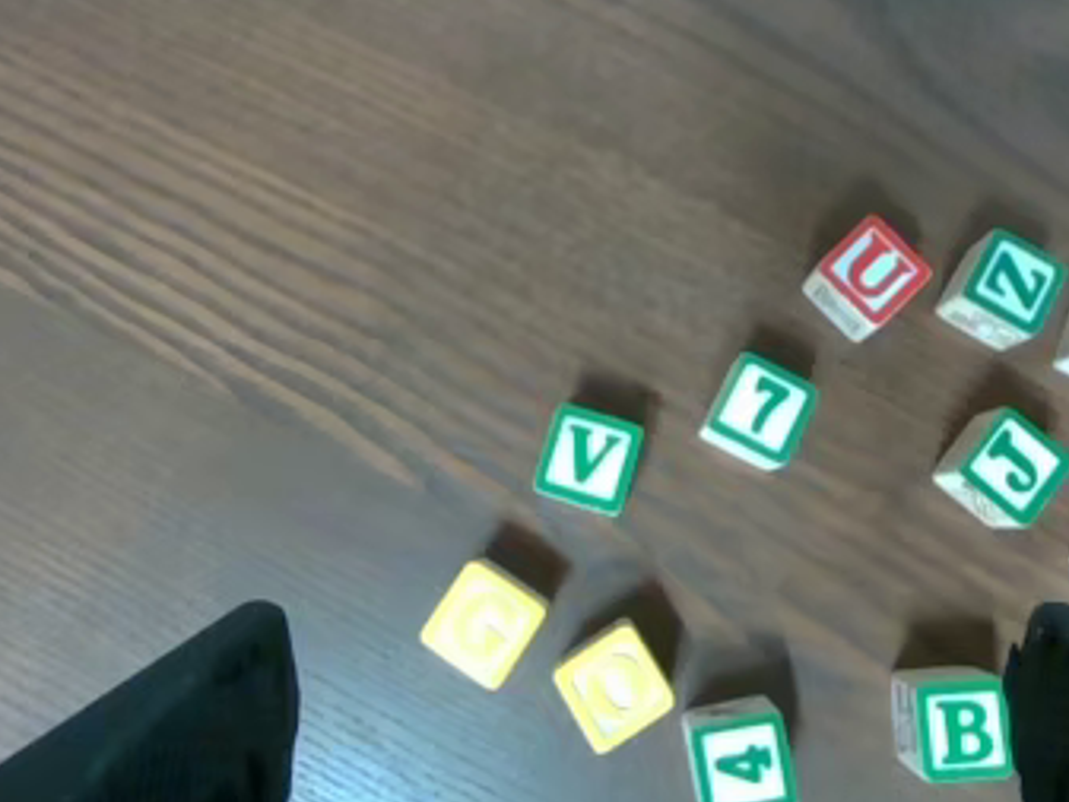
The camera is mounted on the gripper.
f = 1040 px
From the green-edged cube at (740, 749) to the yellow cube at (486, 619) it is 3.5 inches.
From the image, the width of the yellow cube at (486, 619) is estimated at 1.2 inches.
